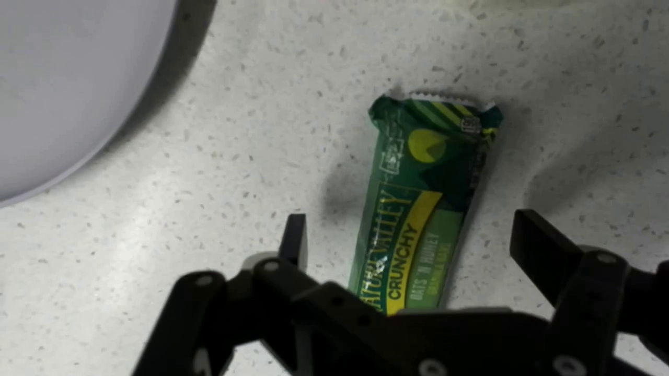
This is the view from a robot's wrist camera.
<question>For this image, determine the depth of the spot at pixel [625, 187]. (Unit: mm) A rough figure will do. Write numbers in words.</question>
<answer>One hundred sixty-seven millimetres.</answer>
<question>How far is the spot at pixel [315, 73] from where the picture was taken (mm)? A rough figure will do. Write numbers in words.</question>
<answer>One hundred fifty-four millimetres.</answer>
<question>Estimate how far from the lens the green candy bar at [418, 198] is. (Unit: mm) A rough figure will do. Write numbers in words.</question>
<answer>One hundred forty-six millimetres.</answer>
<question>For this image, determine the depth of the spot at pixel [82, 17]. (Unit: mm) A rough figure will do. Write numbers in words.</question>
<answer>One hundred forty-six millimetres.</answer>
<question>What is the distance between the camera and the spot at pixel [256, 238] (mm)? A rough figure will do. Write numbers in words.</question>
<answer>One hundred eighty-two millimetres.</answer>
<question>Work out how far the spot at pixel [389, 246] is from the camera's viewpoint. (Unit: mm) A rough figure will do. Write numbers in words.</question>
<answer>One hundred fifty-four millimetres.</answer>
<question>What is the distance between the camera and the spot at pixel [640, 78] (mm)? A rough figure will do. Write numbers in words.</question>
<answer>One hundred fifty-one millimetres.</answer>
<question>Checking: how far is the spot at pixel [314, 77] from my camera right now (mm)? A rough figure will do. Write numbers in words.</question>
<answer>One hundred fifty-five millimetres.</answer>
